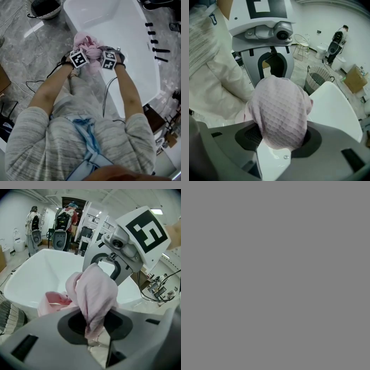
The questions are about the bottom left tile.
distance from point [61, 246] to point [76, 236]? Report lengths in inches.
Straight line: 79.1 in.

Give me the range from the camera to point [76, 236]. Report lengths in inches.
Close to 92.0 in.

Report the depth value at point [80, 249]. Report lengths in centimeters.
The camera is 228.1 cm from point [80, 249].

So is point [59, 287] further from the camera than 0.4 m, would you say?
yes

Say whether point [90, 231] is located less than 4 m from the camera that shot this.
yes

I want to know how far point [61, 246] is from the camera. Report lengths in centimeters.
Approximately 103.6 cm.

